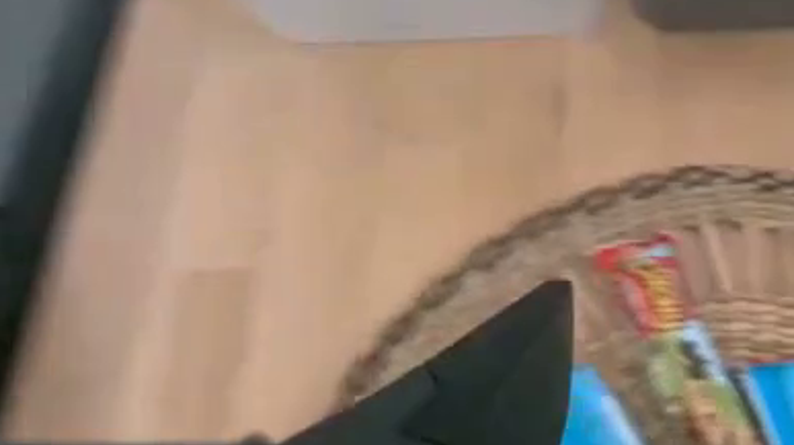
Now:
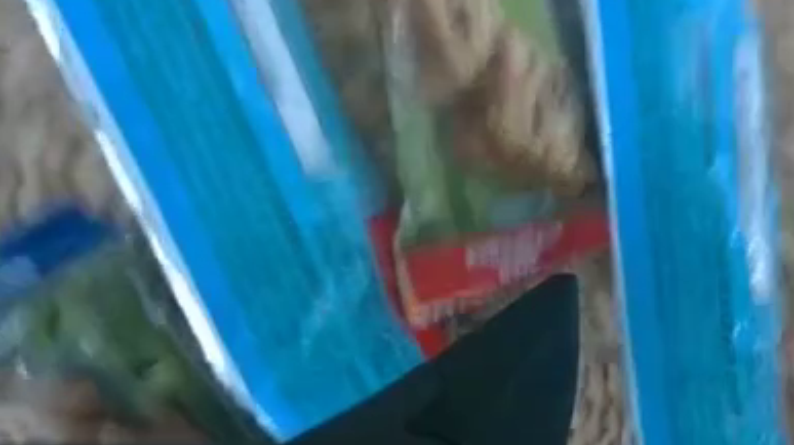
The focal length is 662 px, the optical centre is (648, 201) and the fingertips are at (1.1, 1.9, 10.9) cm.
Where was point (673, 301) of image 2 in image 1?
out of view
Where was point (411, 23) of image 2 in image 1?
[683, 425]
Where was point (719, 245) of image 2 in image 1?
out of view
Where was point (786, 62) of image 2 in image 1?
out of view
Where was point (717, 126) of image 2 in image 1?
out of view
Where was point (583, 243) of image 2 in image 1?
out of view
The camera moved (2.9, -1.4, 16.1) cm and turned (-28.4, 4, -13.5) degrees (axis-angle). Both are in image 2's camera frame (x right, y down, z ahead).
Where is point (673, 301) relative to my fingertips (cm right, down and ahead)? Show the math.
In image 1: out of view, so can't triangulate
Estimated depth ≈ 11.6 cm
Right of the camera = (x − centre x) × depth / focal length = (673 − 648) × 11.6 / 662 = 0.4 cm
Down from the camera = (y − centre y) × depth / focal length = (301 − 201) × 11.6 / 662 = 1.8 cm
Offset = (right, down, depth) − fingertips = (0.4, 1.8, 11.6) − (1.1, 1.9, 10.9) = (-0.7, -0.1, 0.7) cm
Would closing now pinch that exact spot? maybe
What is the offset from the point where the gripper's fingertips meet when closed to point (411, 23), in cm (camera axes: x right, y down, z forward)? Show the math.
In image 1: (683, 425)
Lens distortion: small
Corrected for the turn = (683, 425) rotated by (28.4, -4, 13.5) degrees = (623, 87)
Disparity in x = 623 − 411 = 212 px
Pixels from centre = 623 − 648 = -25 px
Depth = (focal length × move right − pixels from centre × move ahead) / disparity = (662 × 2.9 − (-25) × 16.1) / 212 = (1919.8 − (-402.5)) / 212 = 2322.3 / 212 = 11.0 cm
Right of the camera = (x − centre x) × depth / focal length = (411 − 648) × 11.0 / 662 = -3.9 cm
Down from the camera = (y − centre y) × depth / focal length = (23 − 201) × 11.0 / 662 = -3.0 cm
Offset = (right, down, depth) − fingertips = (-3.9, -3.0, 11.0) − (1.1, 1.9, 10.9) = (-5.0, -4.9, 0.1) cm
Would closing now pinch that exact spot? no
